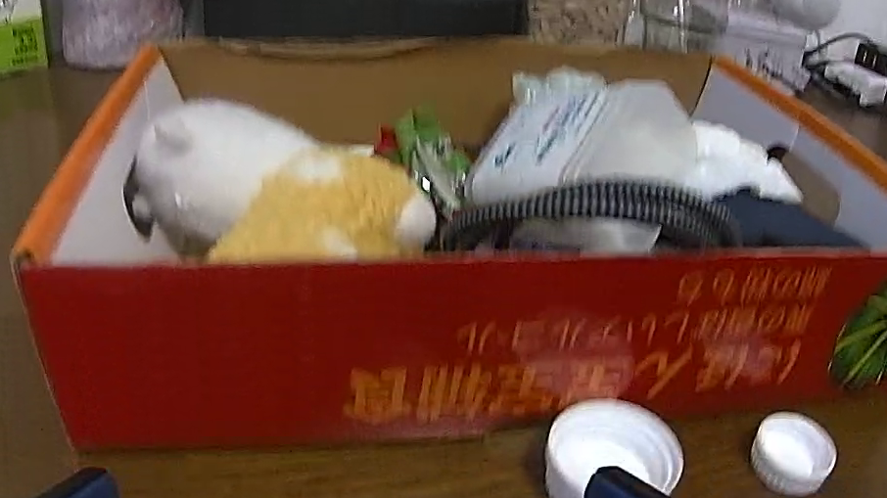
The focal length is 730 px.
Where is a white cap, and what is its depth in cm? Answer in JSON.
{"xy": [594, 434], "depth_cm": 20.6}
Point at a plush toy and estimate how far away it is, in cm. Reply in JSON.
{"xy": [213, 165], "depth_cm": 25.9}
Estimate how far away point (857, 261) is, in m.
0.195
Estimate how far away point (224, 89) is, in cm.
38.3
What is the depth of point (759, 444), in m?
0.211
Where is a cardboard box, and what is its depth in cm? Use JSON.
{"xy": [160, 350], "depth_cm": 19.4}
